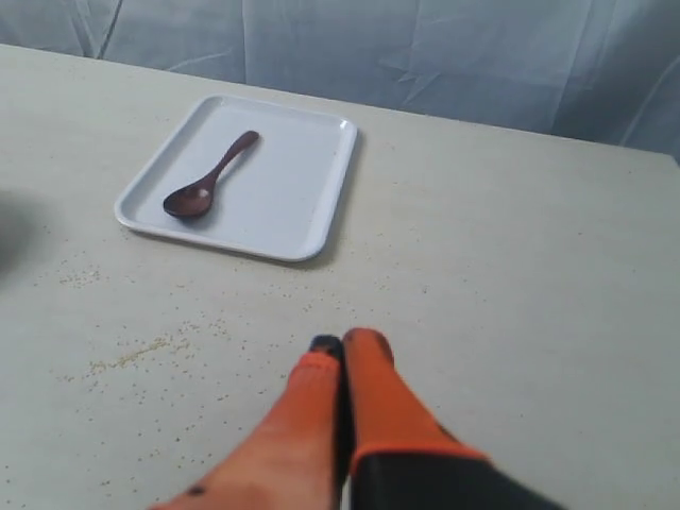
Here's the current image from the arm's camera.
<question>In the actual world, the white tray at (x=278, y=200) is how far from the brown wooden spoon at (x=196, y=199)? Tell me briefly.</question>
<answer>I'd say 0.08m.</answer>
